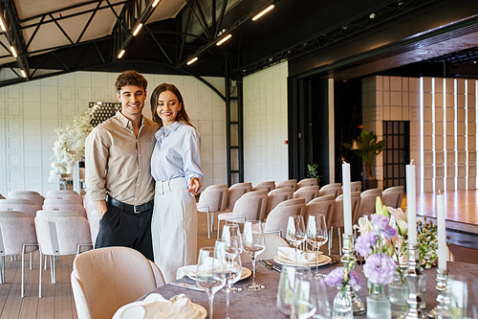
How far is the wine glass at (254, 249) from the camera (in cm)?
172.3
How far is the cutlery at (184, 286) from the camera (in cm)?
173.4
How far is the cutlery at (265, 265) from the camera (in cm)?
208.6
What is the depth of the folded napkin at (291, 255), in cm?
205.6
